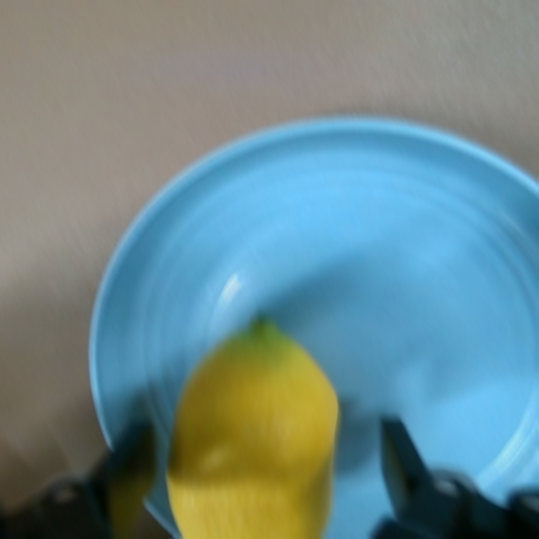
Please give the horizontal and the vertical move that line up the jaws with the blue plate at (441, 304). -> Right 7 cm, up 5 cm
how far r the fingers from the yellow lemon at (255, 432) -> 3 cm
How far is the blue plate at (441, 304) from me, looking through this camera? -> 17 cm
